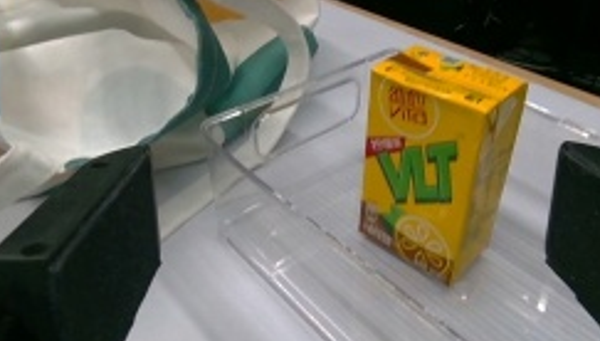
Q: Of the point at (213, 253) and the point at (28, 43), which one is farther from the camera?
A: The point at (28, 43).
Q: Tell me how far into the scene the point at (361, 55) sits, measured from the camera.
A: 53.0 cm.
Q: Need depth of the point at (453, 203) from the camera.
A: 26.1 cm.
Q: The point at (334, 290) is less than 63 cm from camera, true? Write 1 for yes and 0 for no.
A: 1
